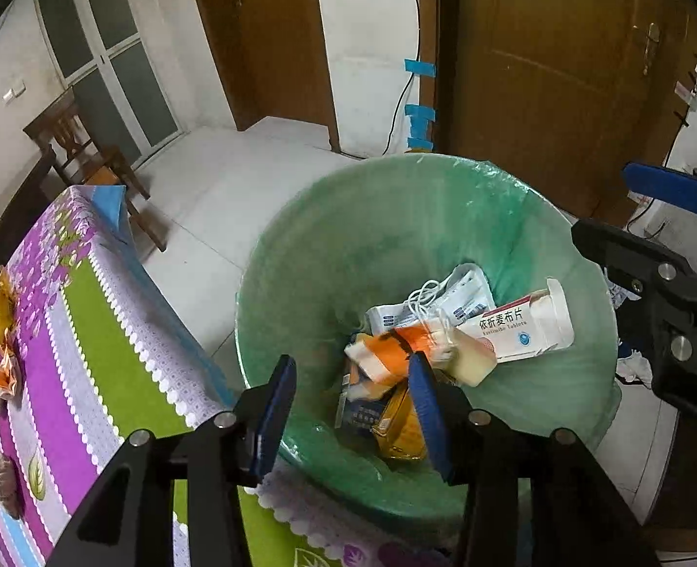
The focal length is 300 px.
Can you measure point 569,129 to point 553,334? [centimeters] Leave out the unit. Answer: 120.7
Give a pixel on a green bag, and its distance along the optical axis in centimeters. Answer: 399,222, 28.4 centimetres
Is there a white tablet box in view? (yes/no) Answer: yes
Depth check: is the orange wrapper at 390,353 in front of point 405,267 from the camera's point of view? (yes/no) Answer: yes
